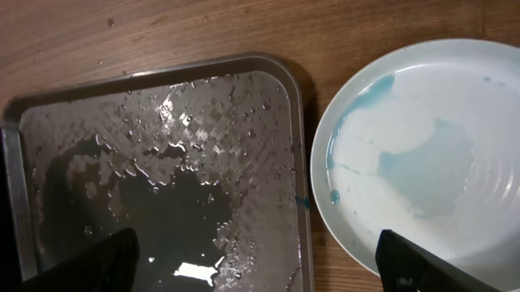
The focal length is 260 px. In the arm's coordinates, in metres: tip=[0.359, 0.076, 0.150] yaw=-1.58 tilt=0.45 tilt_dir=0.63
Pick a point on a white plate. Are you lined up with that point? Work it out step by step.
White plate: pixel (419, 153)
Spot straight below the gripper: (305, 171)
Gap right in the picture ≈ 0.093 m
Gap up in the picture ≈ 0.020 m
Picture right, in the arm's axes = (cos(yaw), sin(yaw)) = (cos(-1.58), sin(-1.58)) = (-0.009, -1.000)
Picture up, in the arm's axes = (-sin(yaw), cos(yaw)) = (1.000, -0.009)
Move = gap right · picture right + gap up · picture up = 0.093 · (-0.009, -1.000) + 0.020 · (1.000, -0.009) = (0.019, -0.093) m
Target = tip + move = (0.359, 0.076) + (0.019, -0.093) = (0.378, -0.017) m
Distance to move = √(0.019² + (-0.093)²) = 0.095 m
Lined up (within 0.02 m)? 0.095 ≥ 0.02, so no
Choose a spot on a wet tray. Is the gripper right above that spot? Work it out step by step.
Wet tray: pixel (159, 151)
Spot straight below the gripper: (305, 171)
Gap right in the picture ≈ -0.161 m
Gap up in the picture ≈ 0.014 m
Picture right, in the arm's axes = (cos(yaw), sin(yaw)) = (cos(-1.58), sin(-1.58)) = (-0.009, -1.000)
Picture up, in the arm's axes = (-sin(yaw), cos(yaw)) = (1.000, -0.009)
Move = gap right · picture right + gap up · picture up = -0.161 · (-0.009, -1.000) + 0.014 · (1.000, -0.009) = (0.015, 0.161) m
Target = tip + move = (0.359, 0.076) + (0.015, 0.161) = (0.374, 0.237) m
Distance to move = √(0.015² + 0.161²) = 0.162 m
Lined up (within 0.02 m)? 0.162 ≥ 0.02, so no
